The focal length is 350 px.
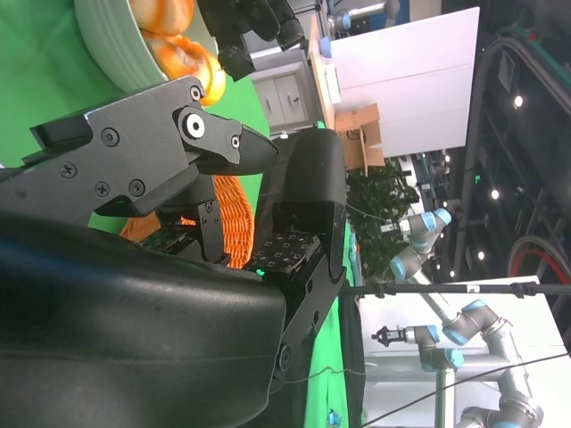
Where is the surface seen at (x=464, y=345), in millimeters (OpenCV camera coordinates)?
(813, 616, 1598)

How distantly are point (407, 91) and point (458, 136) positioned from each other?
0.647m

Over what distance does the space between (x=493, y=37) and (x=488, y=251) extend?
2.970m

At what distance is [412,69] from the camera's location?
2.414m

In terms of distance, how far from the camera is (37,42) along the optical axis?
0.317 meters

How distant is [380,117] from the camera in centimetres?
268.2

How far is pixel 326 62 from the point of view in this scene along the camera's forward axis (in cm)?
230.9

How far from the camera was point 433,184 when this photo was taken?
18.557 feet

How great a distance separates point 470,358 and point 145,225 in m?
1.628

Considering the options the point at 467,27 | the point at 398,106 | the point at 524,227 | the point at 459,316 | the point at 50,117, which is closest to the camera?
the point at 50,117

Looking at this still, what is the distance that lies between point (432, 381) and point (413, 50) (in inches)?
79.62

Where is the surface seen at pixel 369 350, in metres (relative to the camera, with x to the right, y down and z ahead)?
(0.358, 0.613, 1.538)

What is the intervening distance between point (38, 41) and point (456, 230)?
231.35 inches

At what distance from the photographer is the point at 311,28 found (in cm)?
200.1

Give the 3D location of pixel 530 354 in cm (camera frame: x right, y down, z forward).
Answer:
(114.9, 67.5, 163.7)

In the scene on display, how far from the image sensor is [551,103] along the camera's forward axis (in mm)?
3794

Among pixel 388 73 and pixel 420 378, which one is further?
pixel 388 73

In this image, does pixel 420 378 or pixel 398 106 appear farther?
pixel 398 106

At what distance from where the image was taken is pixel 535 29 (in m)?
3.746

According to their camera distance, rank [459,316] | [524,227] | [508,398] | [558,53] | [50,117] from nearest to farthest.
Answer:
1. [50,117]
2. [508,398]
3. [459,316]
4. [558,53]
5. [524,227]

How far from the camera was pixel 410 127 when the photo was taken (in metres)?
2.747

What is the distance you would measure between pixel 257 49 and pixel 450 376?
214.0 centimetres

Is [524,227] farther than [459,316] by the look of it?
Yes
